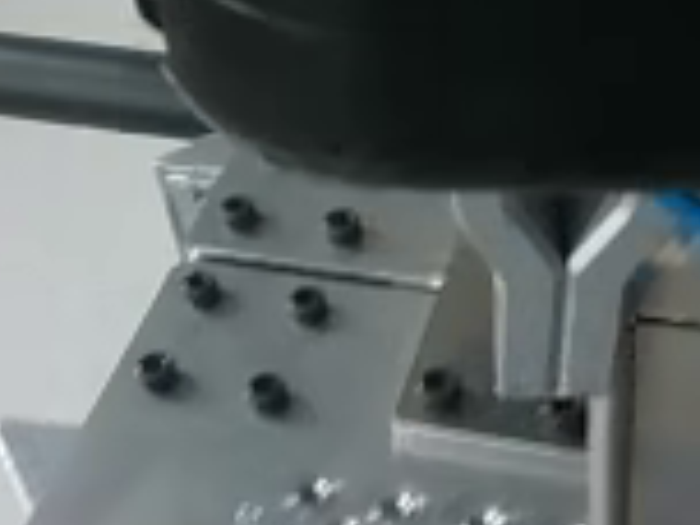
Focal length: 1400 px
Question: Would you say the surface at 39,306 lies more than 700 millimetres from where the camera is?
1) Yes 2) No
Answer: 1

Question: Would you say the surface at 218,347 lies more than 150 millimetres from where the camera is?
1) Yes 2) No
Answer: 1

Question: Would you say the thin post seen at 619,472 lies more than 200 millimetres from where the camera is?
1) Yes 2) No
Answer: 1

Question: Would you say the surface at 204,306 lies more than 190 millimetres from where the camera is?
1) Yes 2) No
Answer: 1

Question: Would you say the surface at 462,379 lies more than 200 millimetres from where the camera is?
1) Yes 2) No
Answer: 1

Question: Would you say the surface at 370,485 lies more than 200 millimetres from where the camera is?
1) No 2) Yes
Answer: 2

